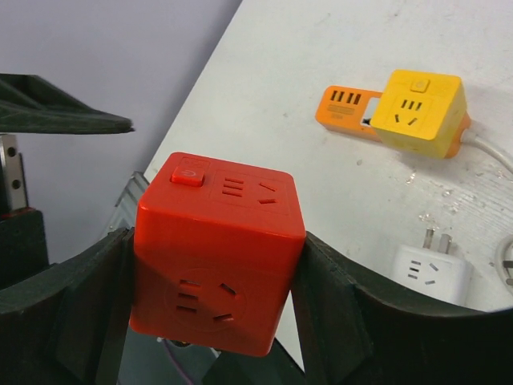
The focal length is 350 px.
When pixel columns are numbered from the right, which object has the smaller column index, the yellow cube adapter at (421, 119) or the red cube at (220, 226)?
The yellow cube adapter

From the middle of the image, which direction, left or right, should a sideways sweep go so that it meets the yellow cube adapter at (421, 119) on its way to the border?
Right

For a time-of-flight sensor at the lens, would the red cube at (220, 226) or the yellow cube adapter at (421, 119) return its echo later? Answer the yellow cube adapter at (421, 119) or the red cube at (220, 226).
The yellow cube adapter

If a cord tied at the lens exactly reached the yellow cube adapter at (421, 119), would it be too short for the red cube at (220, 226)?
No

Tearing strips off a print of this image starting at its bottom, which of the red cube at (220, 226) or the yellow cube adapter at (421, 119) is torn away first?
The red cube

